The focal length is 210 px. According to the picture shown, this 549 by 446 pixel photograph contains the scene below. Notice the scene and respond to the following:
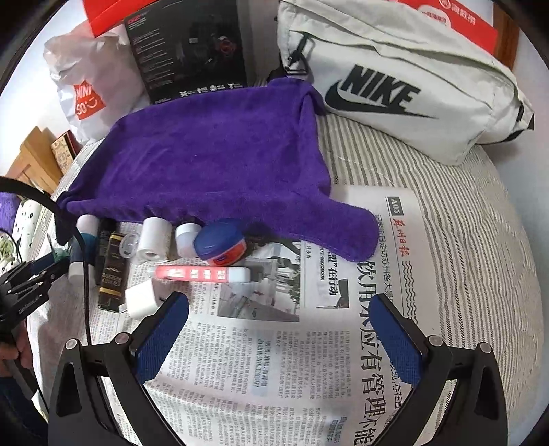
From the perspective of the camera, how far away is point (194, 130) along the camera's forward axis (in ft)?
0.83

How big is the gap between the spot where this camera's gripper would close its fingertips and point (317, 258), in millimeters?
46

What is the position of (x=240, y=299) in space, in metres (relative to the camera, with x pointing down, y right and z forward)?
(0.049, -0.029, 0.150)

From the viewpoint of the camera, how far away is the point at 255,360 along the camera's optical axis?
125 mm

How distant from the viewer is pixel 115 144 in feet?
0.83

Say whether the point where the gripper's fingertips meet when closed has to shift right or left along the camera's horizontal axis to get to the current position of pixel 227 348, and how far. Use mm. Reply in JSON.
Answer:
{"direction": "left", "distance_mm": 38}

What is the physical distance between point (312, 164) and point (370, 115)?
0.14 m

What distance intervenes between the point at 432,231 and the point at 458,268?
4.7 centimetres

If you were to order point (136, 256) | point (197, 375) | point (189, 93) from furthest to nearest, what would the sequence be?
point (189, 93) > point (136, 256) > point (197, 375)

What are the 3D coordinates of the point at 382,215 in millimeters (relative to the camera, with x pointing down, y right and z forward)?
(-16, 92, 171)

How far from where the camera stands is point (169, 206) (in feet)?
0.52

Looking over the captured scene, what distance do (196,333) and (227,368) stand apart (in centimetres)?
3.5

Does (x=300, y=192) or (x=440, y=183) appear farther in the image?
(x=440, y=183)

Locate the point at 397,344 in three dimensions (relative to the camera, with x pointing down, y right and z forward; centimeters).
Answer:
(4.8, 5.1, 7.1)

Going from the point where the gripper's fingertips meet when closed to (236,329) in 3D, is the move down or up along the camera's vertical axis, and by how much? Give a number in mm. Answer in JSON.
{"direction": "down", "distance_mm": 32}

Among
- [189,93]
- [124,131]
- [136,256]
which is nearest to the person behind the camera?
[136,256]

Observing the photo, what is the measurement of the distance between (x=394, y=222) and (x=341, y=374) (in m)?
0.13

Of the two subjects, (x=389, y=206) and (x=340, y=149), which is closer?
(x=389, y=206)

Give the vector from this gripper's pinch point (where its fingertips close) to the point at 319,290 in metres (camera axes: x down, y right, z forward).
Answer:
(0.005, 0.028, 0.020)

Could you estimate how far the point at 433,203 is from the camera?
183 mm

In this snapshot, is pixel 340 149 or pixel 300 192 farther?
pixel 340 149

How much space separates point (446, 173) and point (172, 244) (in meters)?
0.33

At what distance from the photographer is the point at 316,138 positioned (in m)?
0.18

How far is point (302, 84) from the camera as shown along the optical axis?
23.0 cm

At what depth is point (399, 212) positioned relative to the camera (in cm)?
17.0

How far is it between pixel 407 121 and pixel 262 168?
0.19 metres

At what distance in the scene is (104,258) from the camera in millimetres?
159
